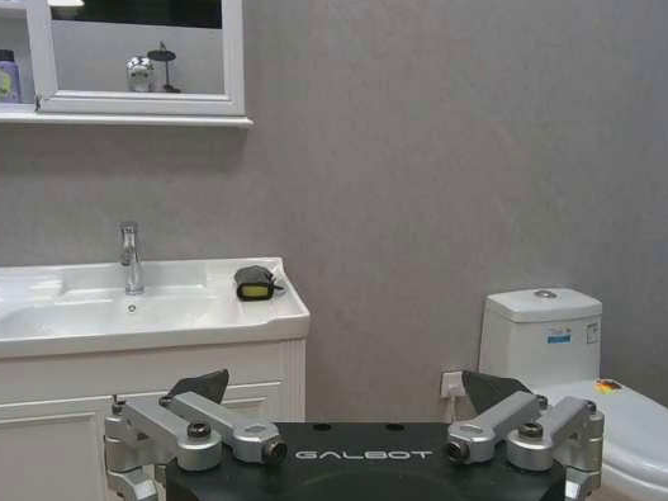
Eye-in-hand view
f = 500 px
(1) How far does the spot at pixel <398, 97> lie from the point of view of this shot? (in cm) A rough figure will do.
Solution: About 146 cm.
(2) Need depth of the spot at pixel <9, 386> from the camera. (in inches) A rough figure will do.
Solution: The depth is 35 in.
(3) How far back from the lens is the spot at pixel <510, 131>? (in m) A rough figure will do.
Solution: It's roughly 1.56 m from the lens.
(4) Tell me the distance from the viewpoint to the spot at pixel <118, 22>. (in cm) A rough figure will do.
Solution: It's roughly 117 cm from the lens.
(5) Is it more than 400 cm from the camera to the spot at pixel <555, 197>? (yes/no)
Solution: No.
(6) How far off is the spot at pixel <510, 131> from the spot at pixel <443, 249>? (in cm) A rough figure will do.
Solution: I get 42 cm.
